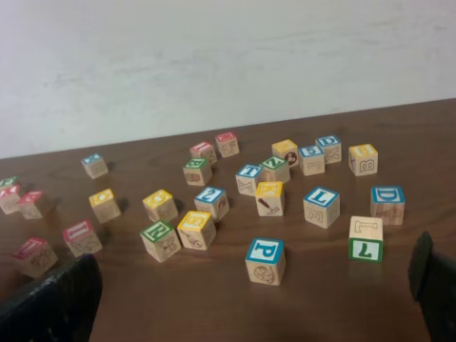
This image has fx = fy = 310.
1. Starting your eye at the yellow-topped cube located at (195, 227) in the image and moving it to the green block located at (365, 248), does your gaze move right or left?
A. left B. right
B. right
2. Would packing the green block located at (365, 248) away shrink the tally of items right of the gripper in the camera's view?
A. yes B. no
A. yes
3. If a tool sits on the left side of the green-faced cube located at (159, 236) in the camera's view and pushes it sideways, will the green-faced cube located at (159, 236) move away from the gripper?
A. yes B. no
B. no
